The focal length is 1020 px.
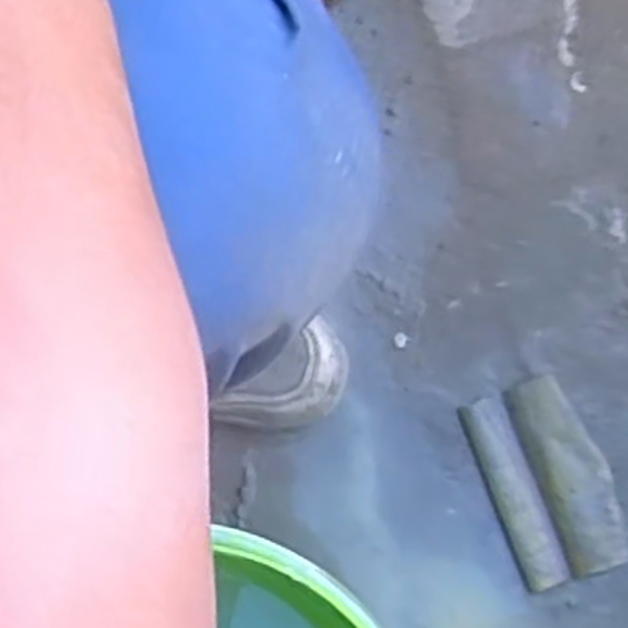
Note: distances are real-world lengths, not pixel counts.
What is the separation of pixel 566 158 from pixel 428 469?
253 millimetres

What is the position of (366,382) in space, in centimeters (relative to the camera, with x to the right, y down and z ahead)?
(3.8, 5.0, 74.4)

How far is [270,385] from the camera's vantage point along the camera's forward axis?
687 millimetres

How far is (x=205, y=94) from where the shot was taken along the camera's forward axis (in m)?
0.243

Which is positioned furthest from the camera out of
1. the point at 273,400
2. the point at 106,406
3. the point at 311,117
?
the point at 273,400

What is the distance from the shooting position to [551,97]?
30.47 inches

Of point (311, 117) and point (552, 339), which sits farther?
point (552, 339)

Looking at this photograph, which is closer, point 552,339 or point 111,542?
point 111,542

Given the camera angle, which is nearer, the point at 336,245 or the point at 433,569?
the point at 336,245

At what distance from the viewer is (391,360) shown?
0.747 metres

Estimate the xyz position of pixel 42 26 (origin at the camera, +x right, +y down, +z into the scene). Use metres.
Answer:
(-0.050, -0.053, 0.183)

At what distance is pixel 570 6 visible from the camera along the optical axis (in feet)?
2.564

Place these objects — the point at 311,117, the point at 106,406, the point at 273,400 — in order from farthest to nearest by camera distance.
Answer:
the point at 273,400, the point at 311,117, the point at 106,406

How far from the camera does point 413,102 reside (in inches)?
30.54

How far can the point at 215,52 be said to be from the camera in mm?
245

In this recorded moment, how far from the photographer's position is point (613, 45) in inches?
30.56

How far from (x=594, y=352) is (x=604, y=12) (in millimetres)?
262

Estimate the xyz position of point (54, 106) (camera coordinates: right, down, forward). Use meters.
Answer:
(-0.045, -0.036, 0.175)

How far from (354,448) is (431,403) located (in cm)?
6.4

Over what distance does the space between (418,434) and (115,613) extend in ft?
1.922

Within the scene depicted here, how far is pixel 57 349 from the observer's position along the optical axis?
0.155 metres

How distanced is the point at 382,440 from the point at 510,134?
25.0 centimetres

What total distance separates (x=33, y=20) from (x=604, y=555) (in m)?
0.624
